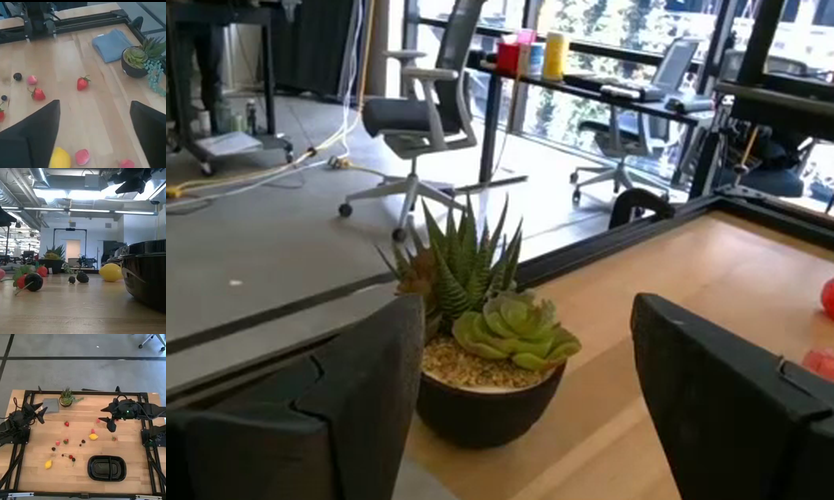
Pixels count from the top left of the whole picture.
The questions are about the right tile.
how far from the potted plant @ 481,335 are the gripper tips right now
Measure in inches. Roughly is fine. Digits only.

8

